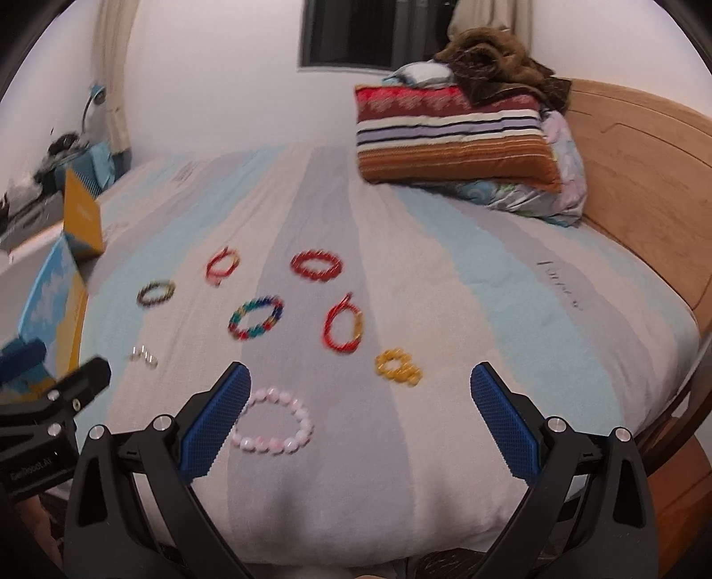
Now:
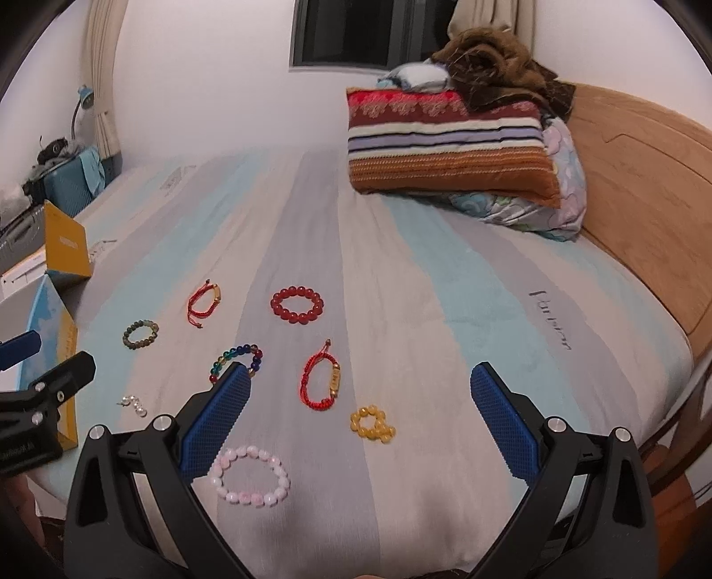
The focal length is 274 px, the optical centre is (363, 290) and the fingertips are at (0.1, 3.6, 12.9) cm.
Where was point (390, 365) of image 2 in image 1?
[412, 315]
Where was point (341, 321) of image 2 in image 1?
[361, 279]
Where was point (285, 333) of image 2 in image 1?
[305, 288]
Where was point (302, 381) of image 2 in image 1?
[325, 327]
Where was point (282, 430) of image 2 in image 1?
[304, 374]
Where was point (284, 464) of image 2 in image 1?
[307, 407]
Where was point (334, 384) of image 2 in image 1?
[358, 329]
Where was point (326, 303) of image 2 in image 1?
[346, 264]
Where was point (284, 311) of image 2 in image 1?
[304, 270]
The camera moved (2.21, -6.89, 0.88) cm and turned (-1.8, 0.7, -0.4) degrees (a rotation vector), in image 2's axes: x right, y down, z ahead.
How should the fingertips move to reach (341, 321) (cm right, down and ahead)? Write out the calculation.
Same point in image 1: (361, 279)
Lens distortion: small
Corrected for the turn = (361, 279) rotated by (1.8, -0.7, 0.4) degrees = (358, 270)
Shift in y = 270 − 321 = -51 px
Pixels from centre = 270 − 290 = -20 px
Depth = (focal length × move down − pixels from centre × move ahead) ÷ shift = (274 × (-6.89) − (-20) × 0.88) ÷ (-51) = (-1887.86 − (-17.6)) ÷ (-51) = -1870.26 ÷ (-51) = 36.7 cm
Right of the camera ≈ -3.1 cm
Down from the camera ≈ 4.3 cm
Offset = (right, down, depth) − fingertips = (-3.1, 4.3, 36.7) − (0.1, 3.6, 12.9) = (-3.2, 0.7, 23.8) cm
Would the fingertips close on that exact spot? no
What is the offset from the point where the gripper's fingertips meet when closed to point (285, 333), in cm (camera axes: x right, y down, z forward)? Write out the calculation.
Same point in image 1: (305, 288)
Lens distortion: small
Corrected for the turn = (305, 288) rotated by (1.8, -0.7, 0.4) degrees = (301, 279)
Shift in y = 279 − 333 = -54 px
Pixels from centre = 279 − 290 = -11 px
Depth = (focal length × move down − pixels from centre × move ahead) ÷ shift = (274 × (-6.89) − (-11) × 0.88) ÷ (-54) = (-1887.86 − (-9.68)) ÷ (-54) = -1878.18 ÷ (-54) = 34.8 cm
Right of the camera ≈ -10.4 cm
Down from the camera ≈ 5.8 cm
Offset = (right, down, depth) − fingertips = (-10.4, 5.8, 34.8) − (0.1, 3.6, 12.9) = (-10.5, 2.2, 21.9) cm
Would the fingertips close on that exact spot? no
